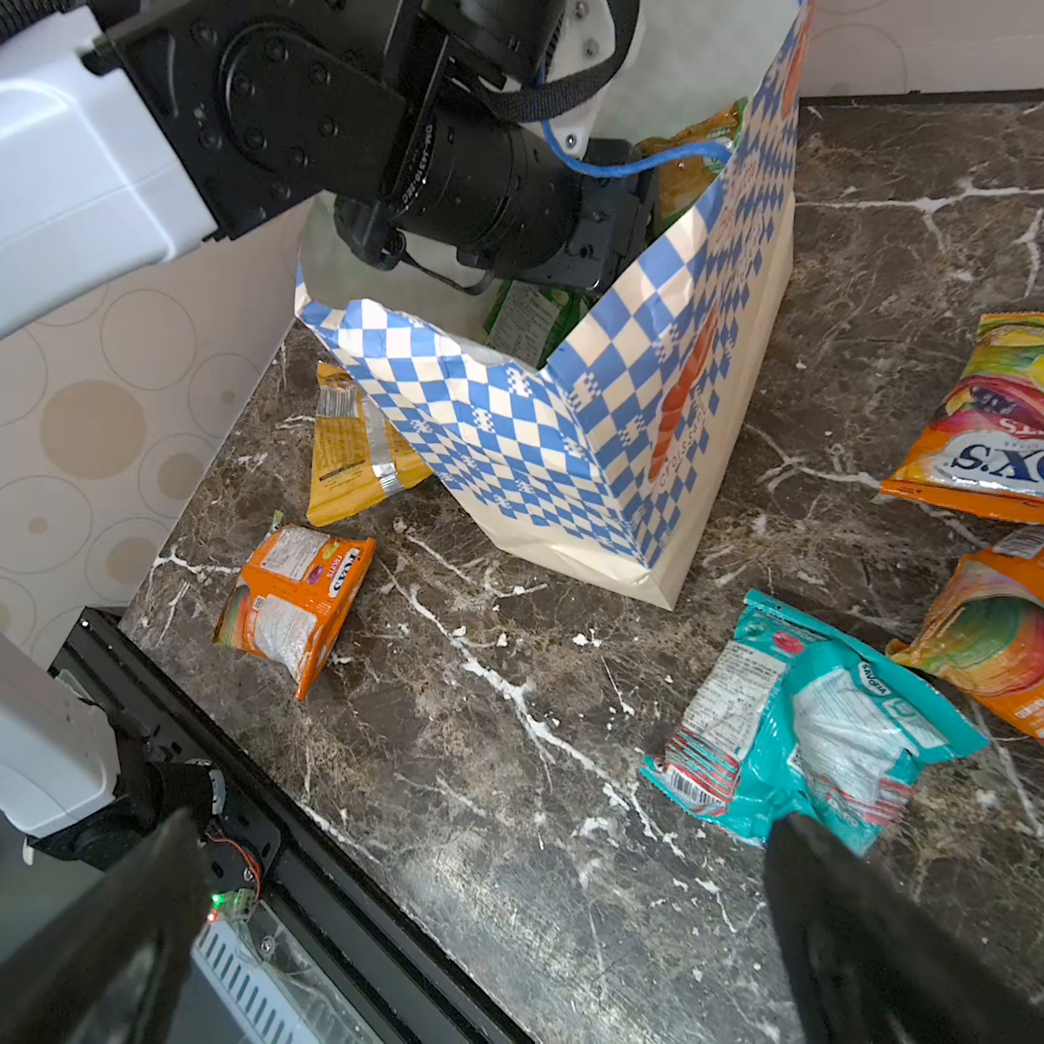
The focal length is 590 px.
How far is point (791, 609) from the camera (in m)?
0.364
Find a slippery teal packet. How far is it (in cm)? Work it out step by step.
Location: (857, 723)
Edges: (758, 844), (878, 652)
Span in pixels = sqrt((878 - 758)^2 + (844 - 652)^2) = 226 px
Real span: about 12.0 cm
Depth = focal length * real span / span in pixels = 590 * 12.0 / 226 = 31.3 cm
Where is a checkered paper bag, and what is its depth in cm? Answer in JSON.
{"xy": [578, 451], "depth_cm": 24.5}
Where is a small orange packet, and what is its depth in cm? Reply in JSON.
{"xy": [283, 618], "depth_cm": 50.8}
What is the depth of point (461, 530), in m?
0.513
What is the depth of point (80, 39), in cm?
16.3
